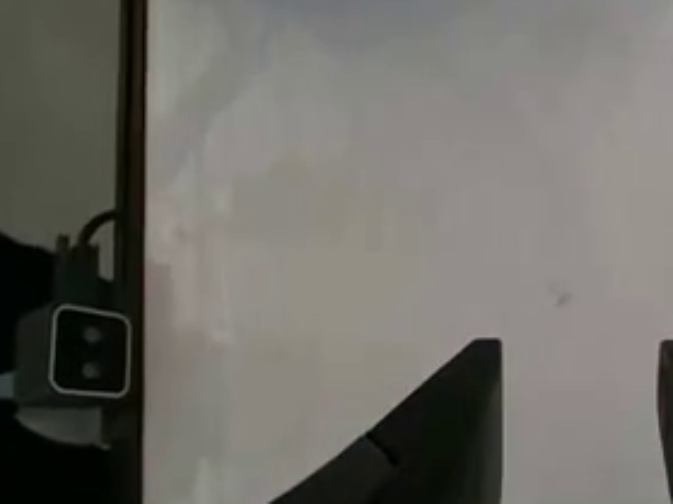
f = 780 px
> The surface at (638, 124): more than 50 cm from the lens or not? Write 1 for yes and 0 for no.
0
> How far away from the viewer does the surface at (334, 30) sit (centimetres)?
43 cm
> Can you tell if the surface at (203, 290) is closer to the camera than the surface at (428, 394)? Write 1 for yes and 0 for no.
0
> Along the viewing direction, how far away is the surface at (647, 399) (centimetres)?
29 cm
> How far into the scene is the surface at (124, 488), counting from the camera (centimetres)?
42 cm
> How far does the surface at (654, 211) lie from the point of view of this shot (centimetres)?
31 cm
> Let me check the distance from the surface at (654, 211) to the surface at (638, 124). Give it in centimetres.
4 cm
